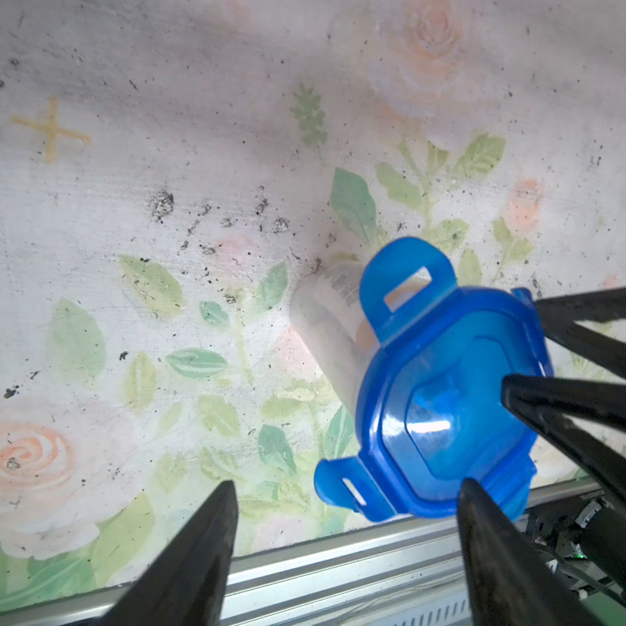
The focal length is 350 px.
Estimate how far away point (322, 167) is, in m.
0.24
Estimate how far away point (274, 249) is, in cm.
23.6
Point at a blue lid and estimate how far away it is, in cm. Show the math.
Position in the image: (437, 431)
Edges: (415, 514), (469, 287)
Span in the image = √((469 - 415)² + (514 - 287)²) = 233 px
Physical span ≈ 8.4 cm
Distance from the camera = focal length × physical span / span in the image = 350 × 8.4 / 233 = 12.6 cm
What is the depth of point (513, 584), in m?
0.07
